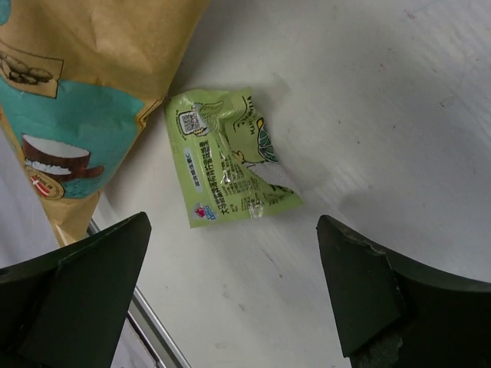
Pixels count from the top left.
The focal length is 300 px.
Which one is closer to the fingertips here, the green packet or the chips bag near [89, 65]?
Answer: green packet
